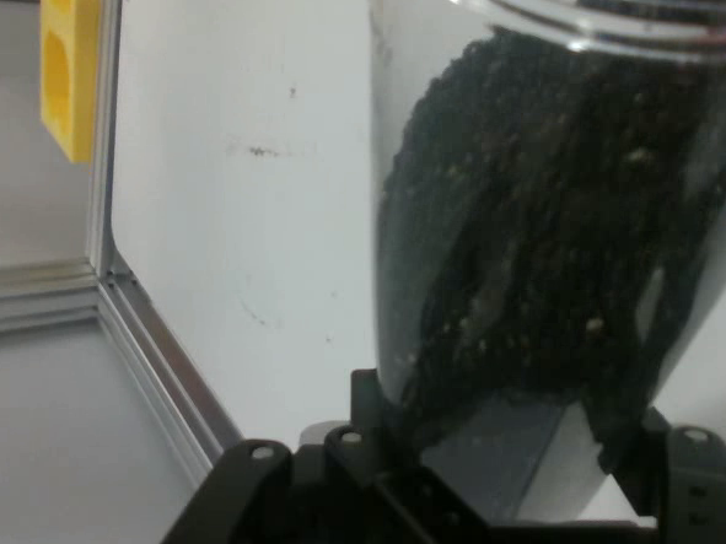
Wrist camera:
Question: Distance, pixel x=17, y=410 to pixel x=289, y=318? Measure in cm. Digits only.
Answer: 42.6

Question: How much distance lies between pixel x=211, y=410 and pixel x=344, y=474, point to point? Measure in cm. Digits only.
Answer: 60.6

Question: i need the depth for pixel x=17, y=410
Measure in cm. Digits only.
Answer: 76.7

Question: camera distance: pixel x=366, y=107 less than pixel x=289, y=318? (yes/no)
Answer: Yes.

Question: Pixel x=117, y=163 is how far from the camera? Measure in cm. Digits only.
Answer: 72.3

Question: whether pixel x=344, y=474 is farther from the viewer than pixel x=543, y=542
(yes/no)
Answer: Yes.

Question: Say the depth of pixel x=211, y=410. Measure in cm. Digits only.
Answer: 70.7

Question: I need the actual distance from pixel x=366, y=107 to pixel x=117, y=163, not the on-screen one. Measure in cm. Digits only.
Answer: 40.9

